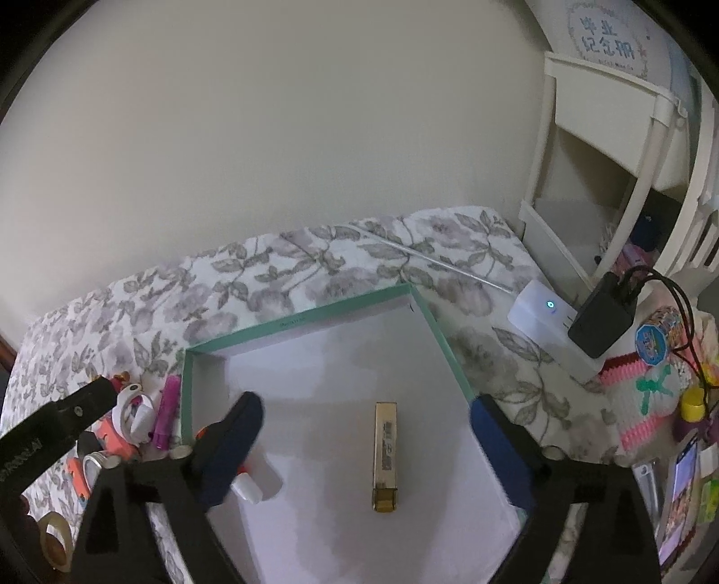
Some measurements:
| depth reading for the gold rectangular stick seen at (385,454) | 0.172 m. |
| the black charger seen at (602,315) depth value | 0.161 m. |
| depth excess of the point at (375,143) over the point at (590,421) | 0.135 m. |
| the point at (224,514) to the gold rectangular stick seen at (385,454) straight line | 0.145 m. |
| farther one between the blue light seen at (550,305) and the point at (520,421) | The blue light seen at (550,305). |
| the shallow teal-rimmed box seen at (292,320) distance to camera | 0.247 m. |
| the point at (284,185) distance from viewpoint | 0.340 m. |
